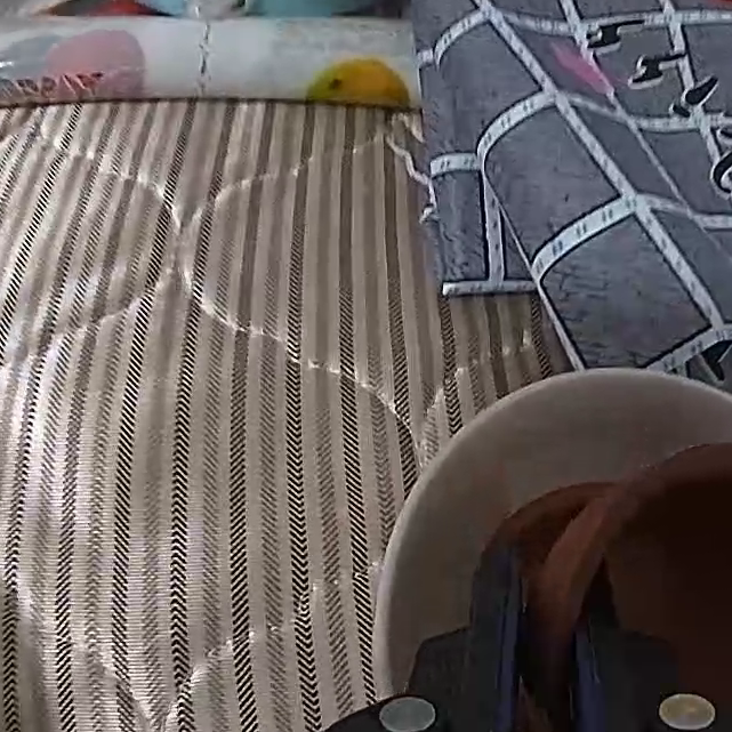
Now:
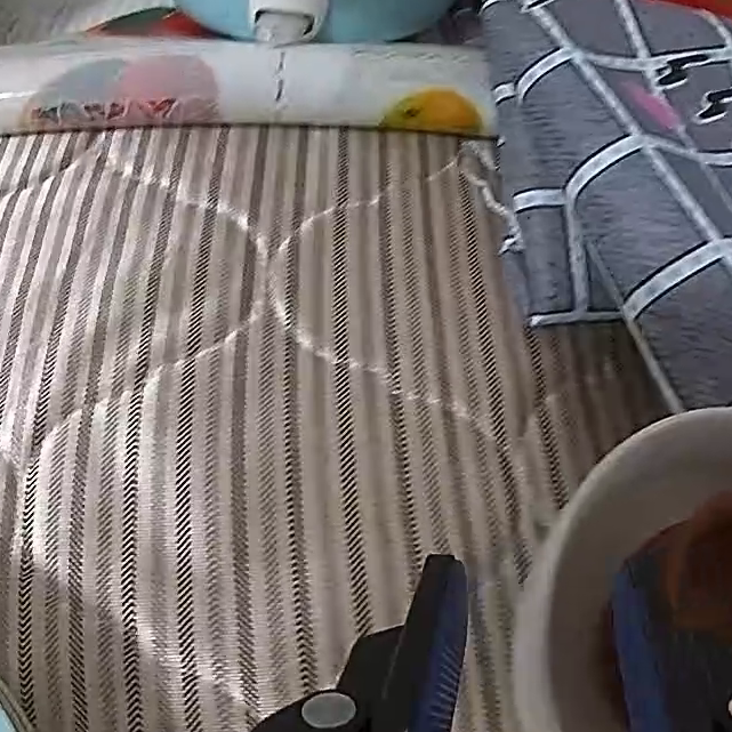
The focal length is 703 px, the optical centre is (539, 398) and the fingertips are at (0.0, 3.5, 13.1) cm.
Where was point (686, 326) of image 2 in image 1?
[594, 285]
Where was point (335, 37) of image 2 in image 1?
[267, 11]
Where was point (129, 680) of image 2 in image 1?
[7, 644]
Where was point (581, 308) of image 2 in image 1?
[496, 277]
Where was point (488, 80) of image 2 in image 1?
[413, 49]
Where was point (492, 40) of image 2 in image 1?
[417, 7]
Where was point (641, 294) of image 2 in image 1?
[547, 251]
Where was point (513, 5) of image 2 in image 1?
out of view
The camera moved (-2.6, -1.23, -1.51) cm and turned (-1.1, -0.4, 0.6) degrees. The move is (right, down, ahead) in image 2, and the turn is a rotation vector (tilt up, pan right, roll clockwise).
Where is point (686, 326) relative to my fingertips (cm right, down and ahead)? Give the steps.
In image 1: (594, 285)
Lens distortion: small
With the camera's turn undone = (594, 285) rotated by (1.1, 0.4, -0.6) degrees = (598, 270)
Parallax in x = 598 - 686 = -88 px
Pixels from centre = 598 - 539 = 59 px
Depth = (focal length × move right - pixels from centre × move ahead) / parallax = (703 × (-2.6) - 59 × (-1.51)) / (-88) = (-1827.8 - (-89.09)) / (-88) = -1738.71 / (-88) = 19.8 cm
Right of the camera = (x - centre x) × depth / focal length = (686 - 539) × 19.8 / 703 = 4.1 cm
Down from the camera = (y - centre y) × depth / focal length = (326 - 398) × 19.8 / 703 = -2.0 cm
Offset = (right, down, depth) - fingertips = (4.1, -2.0, 19.8) - (0.0, 3.5, 13.1) = (4.1, -5.5, 6.7) cm
Between the fingers? no
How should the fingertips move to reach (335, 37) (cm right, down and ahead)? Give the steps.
In image 1: (267, 11)
Lens distortion: too large to triangulate
Depth by eye ≈ 25.0 cm
Right of the camera ≈ -8.3 cm
Down from the camera ≈ -14.7 cm
Offset = (right, down, depth) - fingertips = (-8.3, -14.7, 25.0) - (0.0, 3.5, 13.1) = (-8.3, -18.2, 11.9) cm
Between the fingers? no
